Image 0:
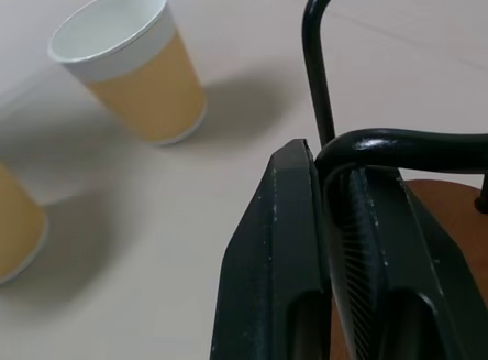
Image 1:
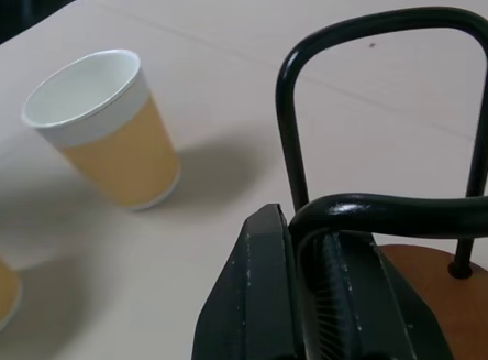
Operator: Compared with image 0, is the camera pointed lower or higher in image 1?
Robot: Higher
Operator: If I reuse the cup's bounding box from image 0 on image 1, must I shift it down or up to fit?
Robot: Down
